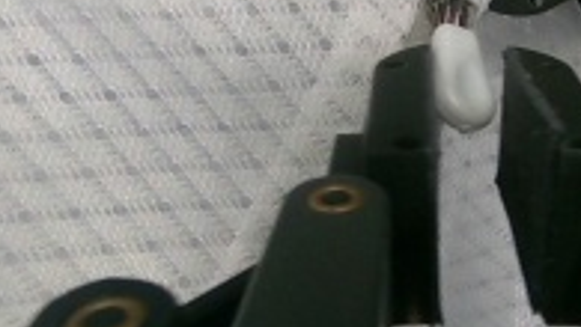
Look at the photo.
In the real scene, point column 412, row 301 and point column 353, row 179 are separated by 18 millimeters, point to point.
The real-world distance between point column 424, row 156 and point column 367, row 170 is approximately 7 millimeters.
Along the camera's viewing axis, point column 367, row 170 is 80 millimeters out.
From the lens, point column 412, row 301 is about 82 millimeters away.
